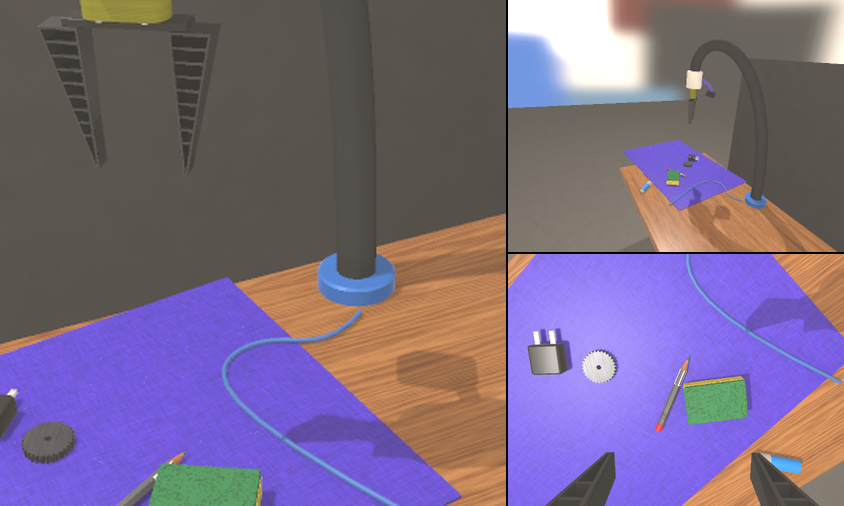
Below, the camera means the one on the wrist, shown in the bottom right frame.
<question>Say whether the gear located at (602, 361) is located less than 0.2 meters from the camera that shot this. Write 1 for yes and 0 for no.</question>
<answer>0</answer>
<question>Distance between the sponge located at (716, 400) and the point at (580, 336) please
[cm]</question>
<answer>21.7 centimeters.</answer>
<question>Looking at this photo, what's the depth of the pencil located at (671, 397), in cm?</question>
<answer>42.9 centimeters.</answer>
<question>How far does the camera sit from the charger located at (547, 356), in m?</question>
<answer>0.404 meters.</answer>
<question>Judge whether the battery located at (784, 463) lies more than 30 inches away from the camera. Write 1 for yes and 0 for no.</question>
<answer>0</answer>
